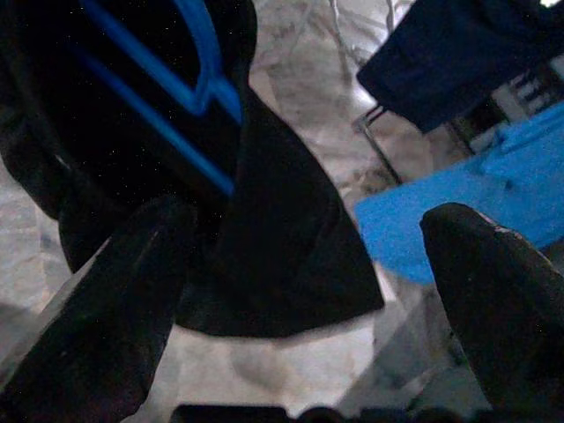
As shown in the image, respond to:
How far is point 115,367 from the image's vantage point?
0.07m

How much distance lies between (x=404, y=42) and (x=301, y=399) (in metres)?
0.83

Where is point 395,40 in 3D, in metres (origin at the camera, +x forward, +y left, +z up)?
(0.770, -0.247, 0.364)

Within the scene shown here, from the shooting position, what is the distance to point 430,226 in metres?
0.10

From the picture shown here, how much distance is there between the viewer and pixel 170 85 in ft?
0.52

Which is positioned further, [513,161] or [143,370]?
[513,161]

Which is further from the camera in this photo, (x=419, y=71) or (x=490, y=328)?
(x=419, y=71)

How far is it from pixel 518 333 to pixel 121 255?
7.5cm

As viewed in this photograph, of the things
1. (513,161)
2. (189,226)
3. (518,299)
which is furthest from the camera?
(513,161)

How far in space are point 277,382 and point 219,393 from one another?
13.5 cm

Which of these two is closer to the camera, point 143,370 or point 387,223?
point 143,370

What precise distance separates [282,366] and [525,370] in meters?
0.84

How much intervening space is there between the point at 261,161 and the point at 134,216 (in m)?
0.06

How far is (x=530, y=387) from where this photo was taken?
0.202 ft

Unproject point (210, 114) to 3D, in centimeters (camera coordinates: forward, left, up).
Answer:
(14.9, 3.0, 3.9)

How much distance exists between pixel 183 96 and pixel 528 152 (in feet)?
2.13

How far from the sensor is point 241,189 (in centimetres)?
13.0

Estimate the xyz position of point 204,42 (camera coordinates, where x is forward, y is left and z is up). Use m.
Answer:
(0.133, 0.029, 0.062)

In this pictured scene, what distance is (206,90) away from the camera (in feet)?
0.48

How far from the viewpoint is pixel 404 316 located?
1.09m

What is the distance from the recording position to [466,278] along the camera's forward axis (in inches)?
3.21

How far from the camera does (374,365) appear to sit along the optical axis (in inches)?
37.53

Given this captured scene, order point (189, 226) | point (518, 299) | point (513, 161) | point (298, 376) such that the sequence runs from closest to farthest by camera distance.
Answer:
point (518, 299), point (189, 226), point (513, 161), point (298, 376)
